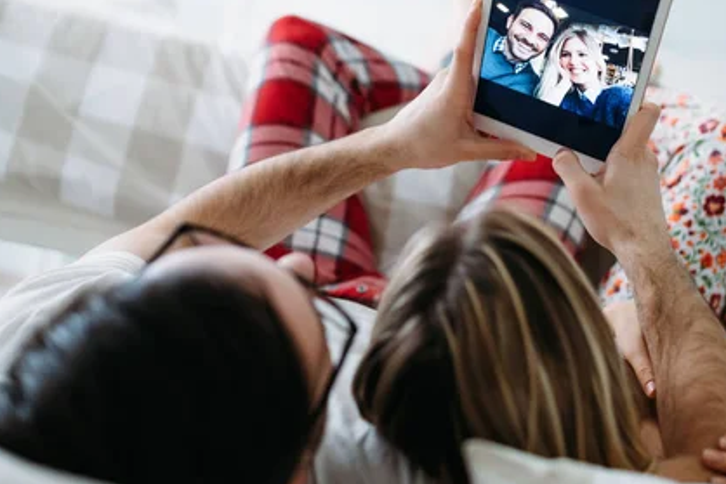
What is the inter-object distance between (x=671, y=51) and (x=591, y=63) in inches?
90.1

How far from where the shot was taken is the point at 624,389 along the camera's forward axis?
60cm

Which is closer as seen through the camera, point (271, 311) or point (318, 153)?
point (271, 311)

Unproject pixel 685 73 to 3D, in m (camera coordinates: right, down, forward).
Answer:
(1.03, -0.54, 2.80)

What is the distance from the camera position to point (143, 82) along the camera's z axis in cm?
164

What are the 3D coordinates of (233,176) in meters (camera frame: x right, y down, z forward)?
(-0.14, -0.07, 0.97)

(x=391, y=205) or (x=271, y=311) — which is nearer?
(x=271, y=311)

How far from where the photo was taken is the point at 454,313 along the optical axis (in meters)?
0.56

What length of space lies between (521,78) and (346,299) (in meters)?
0.44

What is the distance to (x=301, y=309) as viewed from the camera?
1.81 feet

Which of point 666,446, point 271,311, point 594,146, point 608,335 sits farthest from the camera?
point 594,146

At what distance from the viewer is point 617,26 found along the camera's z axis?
819 mm

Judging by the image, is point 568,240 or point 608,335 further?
point 568,240

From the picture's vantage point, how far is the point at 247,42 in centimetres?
321

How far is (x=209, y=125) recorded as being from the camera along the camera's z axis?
1.62m

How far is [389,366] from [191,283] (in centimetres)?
15

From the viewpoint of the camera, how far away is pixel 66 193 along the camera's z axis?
64.9 inches

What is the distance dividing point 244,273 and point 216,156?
3.65ft

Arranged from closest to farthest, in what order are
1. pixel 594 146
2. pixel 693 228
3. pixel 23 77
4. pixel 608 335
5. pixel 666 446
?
pixel 608 335
pixel 666 446
pixel 594 146
pixel 693 228
pixel 23 77

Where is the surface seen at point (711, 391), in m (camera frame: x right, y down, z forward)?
(0.30, 0.13, 0.76)

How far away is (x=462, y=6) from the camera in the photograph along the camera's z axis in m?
1.93

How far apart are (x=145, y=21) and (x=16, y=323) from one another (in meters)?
2.57

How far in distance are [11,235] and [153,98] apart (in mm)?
381
